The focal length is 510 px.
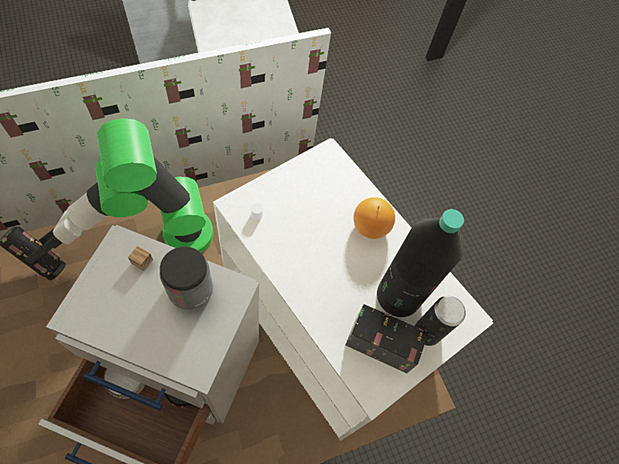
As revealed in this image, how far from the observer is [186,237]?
134.9 cm

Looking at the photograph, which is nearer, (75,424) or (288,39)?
(75,424)

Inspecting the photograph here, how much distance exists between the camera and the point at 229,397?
115.1 cm

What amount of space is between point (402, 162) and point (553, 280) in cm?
87.7

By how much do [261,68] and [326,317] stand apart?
2.596 feet

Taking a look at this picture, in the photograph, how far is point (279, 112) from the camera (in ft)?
5.31

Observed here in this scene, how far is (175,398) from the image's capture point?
105.4 cm

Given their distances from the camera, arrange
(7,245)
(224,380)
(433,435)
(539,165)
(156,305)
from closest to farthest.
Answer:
(156,305) < (224,380) < (7,245) < (433,435) < (539,165)

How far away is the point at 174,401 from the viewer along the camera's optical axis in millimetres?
1052

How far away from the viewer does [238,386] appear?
124.3cm

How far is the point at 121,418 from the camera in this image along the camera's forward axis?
1.06m

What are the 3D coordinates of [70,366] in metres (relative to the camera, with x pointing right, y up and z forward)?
(-0.580, -0.326, 1.239)

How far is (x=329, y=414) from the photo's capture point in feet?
4.04

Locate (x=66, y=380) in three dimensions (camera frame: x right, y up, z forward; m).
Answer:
(-0.584, -0.355, 1.223)

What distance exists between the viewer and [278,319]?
1137 mm

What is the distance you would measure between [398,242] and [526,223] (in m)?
1.61

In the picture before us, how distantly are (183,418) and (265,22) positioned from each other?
1.74 meters

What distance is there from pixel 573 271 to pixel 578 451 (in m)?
0.77

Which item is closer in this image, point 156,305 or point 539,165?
point 156,305

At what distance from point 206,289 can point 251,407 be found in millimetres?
482

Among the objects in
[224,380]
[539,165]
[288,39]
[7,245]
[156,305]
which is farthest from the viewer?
[539,165]

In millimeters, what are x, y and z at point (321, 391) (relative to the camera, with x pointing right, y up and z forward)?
(30, -393, 1255)
